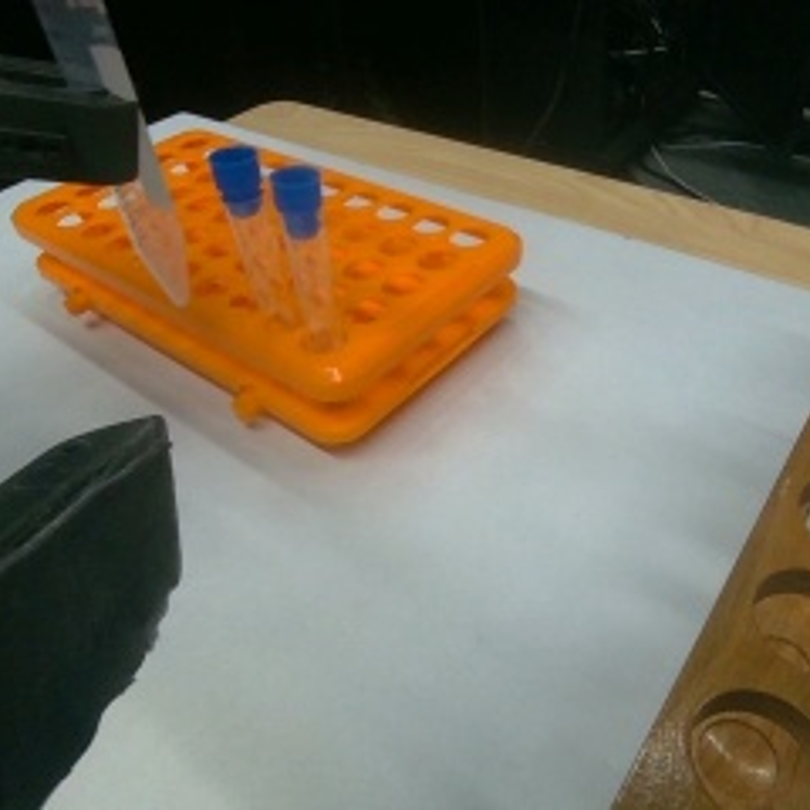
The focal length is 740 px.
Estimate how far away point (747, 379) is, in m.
0.314
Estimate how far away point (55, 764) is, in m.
0.064
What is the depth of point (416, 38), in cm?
155.1
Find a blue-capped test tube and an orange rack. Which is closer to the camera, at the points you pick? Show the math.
Blue-capped test tube: pixel (298, 177), depth ≈ 23.1 cm
Orange rack: pixel (420, 258), depth ≈ 31.5 cm
Comparison: 23.1 < 31.5
Closer to the camera: blue-capped test tube
